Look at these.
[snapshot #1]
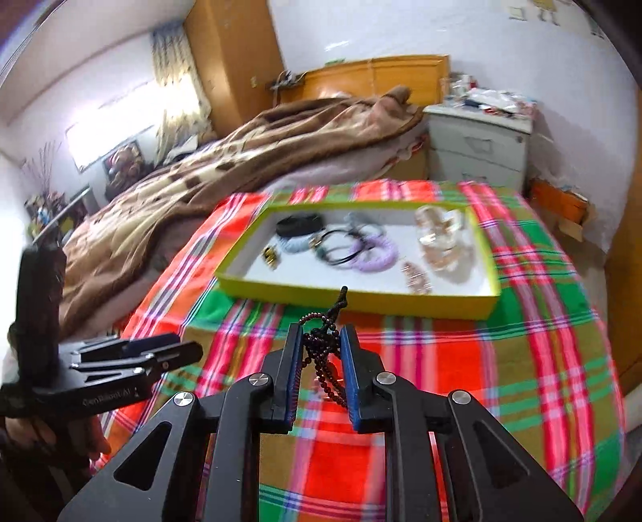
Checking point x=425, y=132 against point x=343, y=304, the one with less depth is point x=343, y=304.
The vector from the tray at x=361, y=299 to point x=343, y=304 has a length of 6.7 cm.
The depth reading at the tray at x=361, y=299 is 20.3 cm.
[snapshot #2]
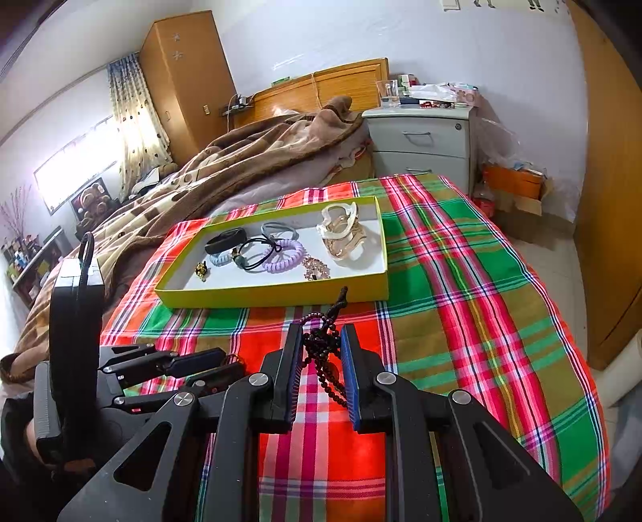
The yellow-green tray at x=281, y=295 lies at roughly 22.5 cm from the camera.
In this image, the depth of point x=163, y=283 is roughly 28.1 cm.
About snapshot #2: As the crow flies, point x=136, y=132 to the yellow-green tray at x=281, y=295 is 272.3 cm.
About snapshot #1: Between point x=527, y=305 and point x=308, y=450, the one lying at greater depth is point x=527, y=305.
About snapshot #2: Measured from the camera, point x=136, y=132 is 168.7 cm away.
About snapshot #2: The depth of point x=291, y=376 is 7.9 cm.
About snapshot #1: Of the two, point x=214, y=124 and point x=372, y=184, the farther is point x=214, y=124.
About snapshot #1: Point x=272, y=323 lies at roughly 22.9 cm from the camera.
